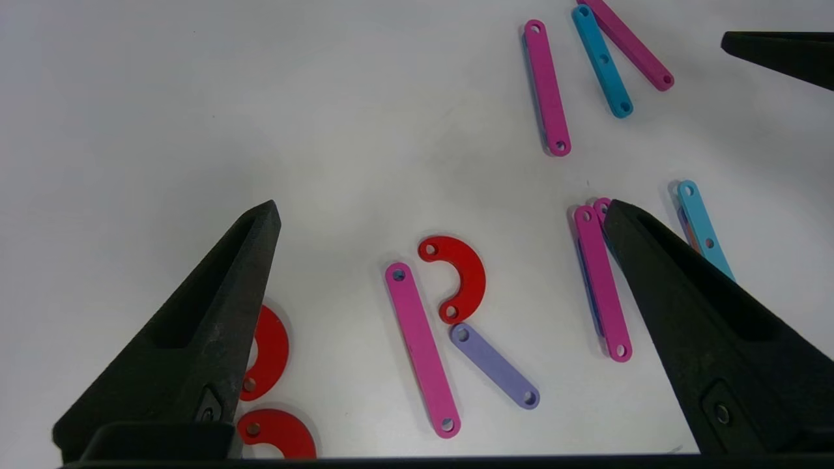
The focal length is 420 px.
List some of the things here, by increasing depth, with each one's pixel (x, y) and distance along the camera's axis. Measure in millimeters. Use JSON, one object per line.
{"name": "red curved plastic piece", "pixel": [281, 429], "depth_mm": 282}
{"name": "red curved plastic piece", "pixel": [270, 336], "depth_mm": 292}
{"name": "pink plastic strip", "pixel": [421, 346], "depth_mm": 309}
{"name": "red curved plastic piece", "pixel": [457, 309], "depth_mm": 323}
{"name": "purple plastic strip", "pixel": [462, 335], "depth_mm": 324}
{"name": "pink plastic strip", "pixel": [613, 327], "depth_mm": 338}
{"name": "pink plastic strip", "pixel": [601, 206], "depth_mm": 361}
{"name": "pink plastic strip", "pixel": [554, 122], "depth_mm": 365}
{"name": "blue plastic strip", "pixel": [694, 210], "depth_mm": 376}
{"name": "blue plastic strip", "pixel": [618, 99], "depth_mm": 388}
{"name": "pink plastic strip", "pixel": [661, 77], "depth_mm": 403}

